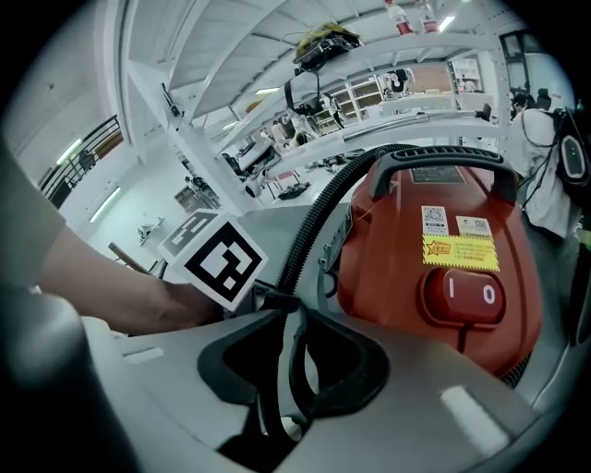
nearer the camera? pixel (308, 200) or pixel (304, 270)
That would be pixel (304, 270).

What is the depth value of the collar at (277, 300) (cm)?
Approximately 16.8 cm.

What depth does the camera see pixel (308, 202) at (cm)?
Somewhere near 127.6 cm.

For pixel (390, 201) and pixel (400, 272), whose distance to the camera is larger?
It's pixel (390, 201).

